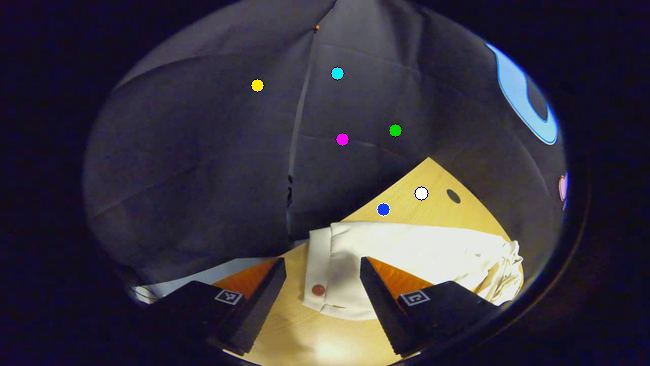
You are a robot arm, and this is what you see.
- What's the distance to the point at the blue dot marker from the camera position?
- 22.2 centimeters.
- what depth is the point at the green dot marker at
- 47.0 centimeters.
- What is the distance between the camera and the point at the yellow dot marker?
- 26.3 centimeters.
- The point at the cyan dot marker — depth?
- 32.5 centimeters.
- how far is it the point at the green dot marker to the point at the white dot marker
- 30.4 centimeters.
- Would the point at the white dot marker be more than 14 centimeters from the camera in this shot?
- Yes.
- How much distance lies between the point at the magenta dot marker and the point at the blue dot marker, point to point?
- 34.0 centimeters.
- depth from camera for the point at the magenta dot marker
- 49.2 centimeters.
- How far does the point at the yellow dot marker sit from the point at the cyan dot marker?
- 20.5 centimeters.
